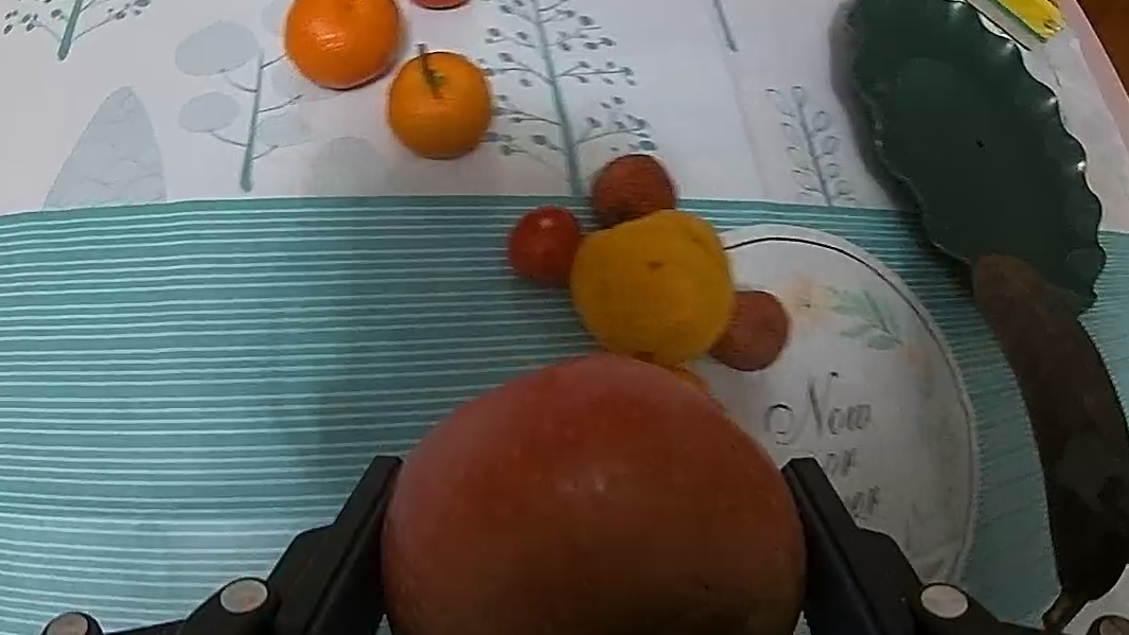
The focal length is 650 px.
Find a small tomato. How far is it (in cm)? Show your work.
Location: (545, 237)
Opposite edges: (532, 280), (553, 206)
Span in pixels = sqrt((553 - 532)^2 + (280 - 206)^2) = 77 px
True span ≈ 2.7 cm
Depth = focal length * true span / span in pixels = 650 * 2.7 / 77 = 22.8 cm
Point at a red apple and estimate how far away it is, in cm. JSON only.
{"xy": [598, 558], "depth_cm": 7.4}
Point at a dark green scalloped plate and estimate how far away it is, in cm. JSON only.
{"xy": [957, 118], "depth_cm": 35.5}
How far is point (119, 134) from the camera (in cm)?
20.4
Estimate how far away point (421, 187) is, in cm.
23.8
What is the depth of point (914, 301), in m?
0.300
